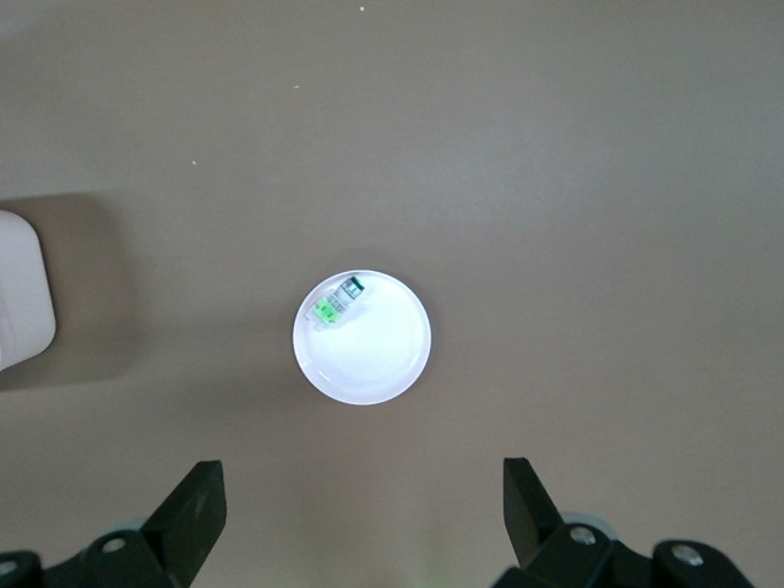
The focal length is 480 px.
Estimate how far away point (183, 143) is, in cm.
62.1
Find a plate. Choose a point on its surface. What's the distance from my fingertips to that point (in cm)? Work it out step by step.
Where the fingertips would meet: pixel (363, 468), depth ≈ 16.4 cm
Plate: pixel (369, 358), depth ≈ 65.4 cm
Ahead = object depth - fingertip depth = 65.4 - 16.4 = 49.0 cm
Right of the fingertips ≈ -2.4 cm
Down from the fingertips ≈ 2.6 cm
Total distance = √(ahead² + right² + down²) = √(49.0² + (-2.4)² + 2.6²) = 49.1 cm
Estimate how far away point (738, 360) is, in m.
0.663
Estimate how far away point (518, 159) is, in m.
0.626
